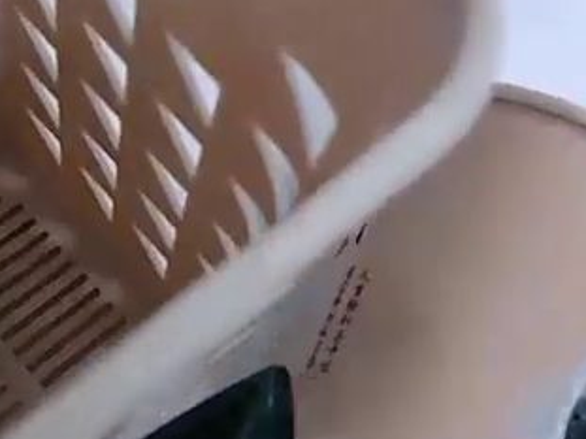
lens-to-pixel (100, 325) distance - 208 mm
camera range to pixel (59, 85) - 198 mm
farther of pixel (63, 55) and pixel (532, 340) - Pixel (63, 55)
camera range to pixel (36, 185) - 218 mm
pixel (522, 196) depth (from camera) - 164 mm
